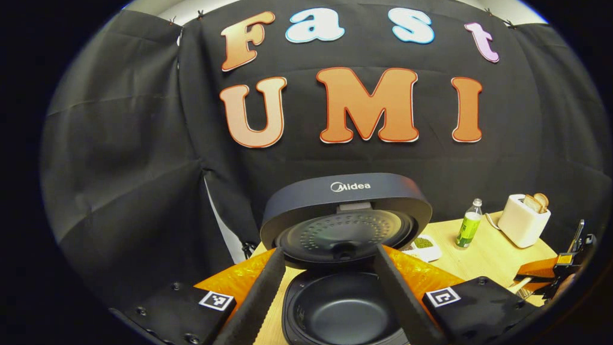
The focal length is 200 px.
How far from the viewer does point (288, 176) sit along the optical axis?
79.5cm

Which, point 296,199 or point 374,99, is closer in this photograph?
point 296,199

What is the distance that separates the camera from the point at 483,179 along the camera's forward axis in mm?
541

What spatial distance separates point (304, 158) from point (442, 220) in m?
0.68

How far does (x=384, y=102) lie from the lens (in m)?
0.57

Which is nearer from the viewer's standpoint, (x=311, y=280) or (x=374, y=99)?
(x=311, y=280)

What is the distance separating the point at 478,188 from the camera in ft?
1.84

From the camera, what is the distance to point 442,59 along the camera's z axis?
1.500ft

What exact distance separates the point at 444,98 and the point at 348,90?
36.3 centimetres

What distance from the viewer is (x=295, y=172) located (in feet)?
2.56

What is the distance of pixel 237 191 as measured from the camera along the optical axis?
98.4cm

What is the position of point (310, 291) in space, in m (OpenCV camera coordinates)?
(0.002, 0.255, 0.296)

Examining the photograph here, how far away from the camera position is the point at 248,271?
10.4cm

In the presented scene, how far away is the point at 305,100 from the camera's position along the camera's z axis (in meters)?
0.66

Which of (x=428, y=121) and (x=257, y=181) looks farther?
(x=257, y=181)

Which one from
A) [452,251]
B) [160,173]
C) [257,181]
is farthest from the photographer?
[257,181]

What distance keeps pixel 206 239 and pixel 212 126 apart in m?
0.69

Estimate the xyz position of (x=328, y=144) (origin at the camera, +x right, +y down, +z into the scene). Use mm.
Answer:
(81, -117, 691)

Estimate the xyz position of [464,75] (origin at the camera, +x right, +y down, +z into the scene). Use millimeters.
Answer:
(588, -424, 447)

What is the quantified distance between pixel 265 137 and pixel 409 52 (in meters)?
0.68

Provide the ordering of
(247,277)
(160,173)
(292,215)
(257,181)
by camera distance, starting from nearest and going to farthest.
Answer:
(247,277) → (292,215) → (160,173) → (257,181)

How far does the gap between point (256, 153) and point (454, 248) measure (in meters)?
0.89

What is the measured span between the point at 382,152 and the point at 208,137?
31.18 inches
